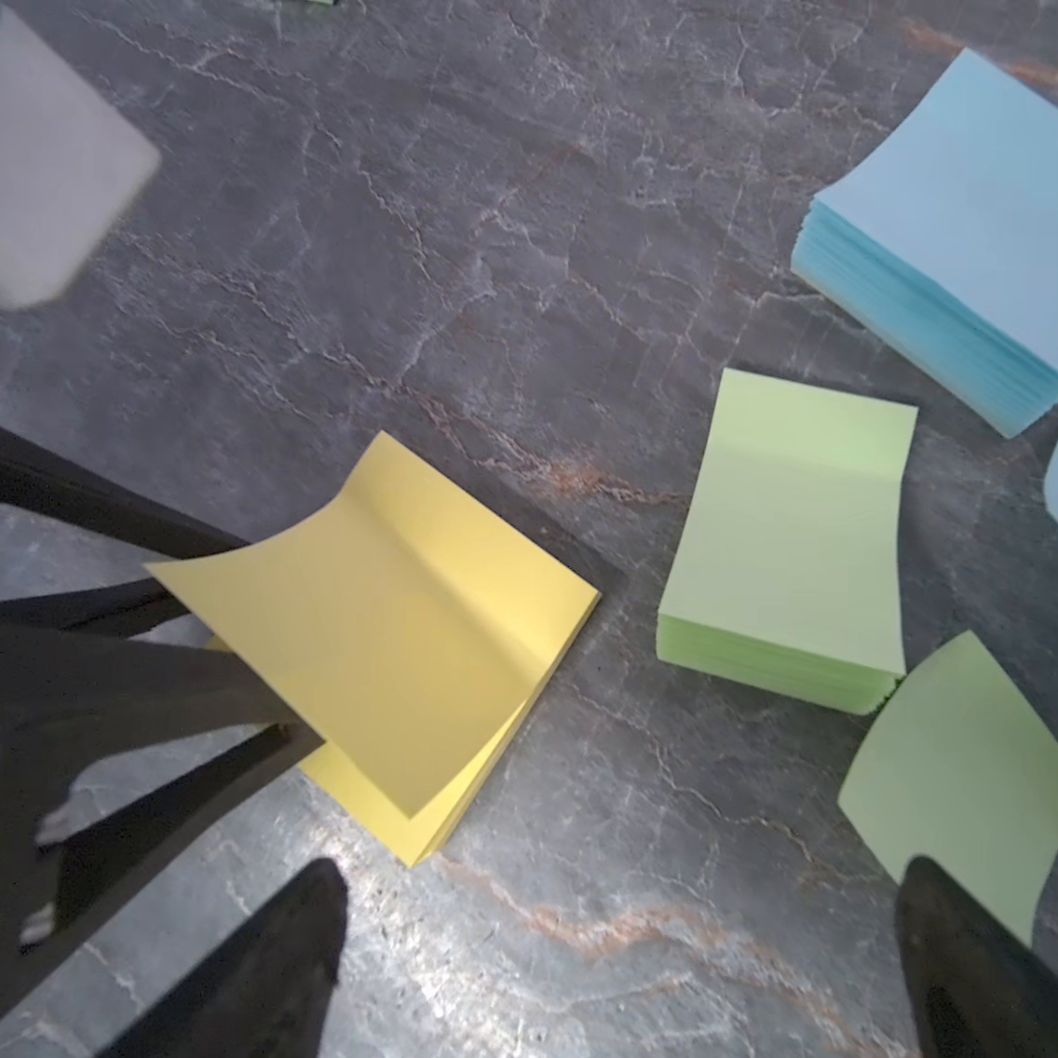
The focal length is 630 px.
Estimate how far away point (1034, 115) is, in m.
0.175
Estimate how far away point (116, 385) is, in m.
0.201
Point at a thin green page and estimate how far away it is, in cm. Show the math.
Pixel: (966, 789)
Edges: (889, 870), (1054, 740)
Apparent size = sqrt((1054 - 889)**2 + (870 - 740)**2) = 210 px
Physical size ~ 5.0 cm
Distance = focal length * physical size / apparent size = 630 * 5.0 / 210 = 15.0 cm
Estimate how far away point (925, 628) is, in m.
0.165
